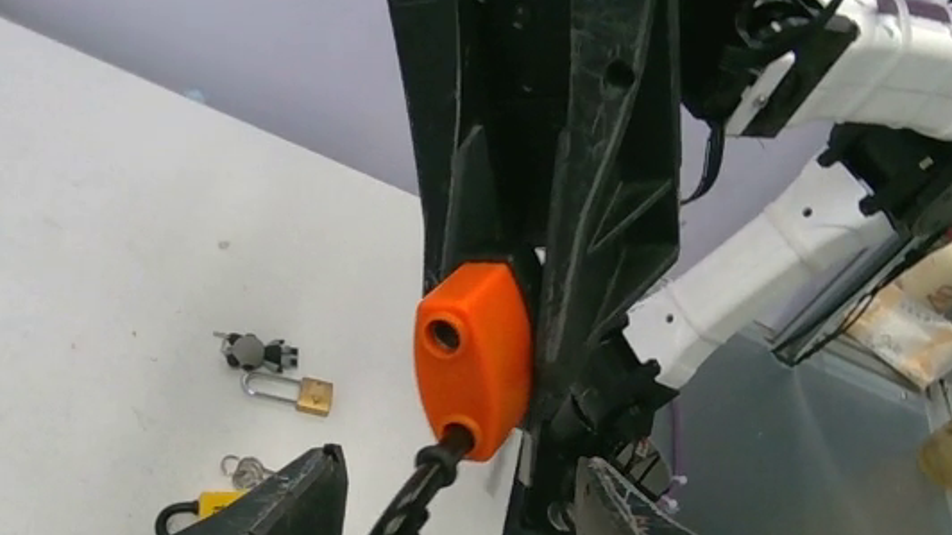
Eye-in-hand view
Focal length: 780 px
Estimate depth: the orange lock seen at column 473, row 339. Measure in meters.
0.170
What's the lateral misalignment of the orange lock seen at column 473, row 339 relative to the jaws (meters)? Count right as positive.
0.003
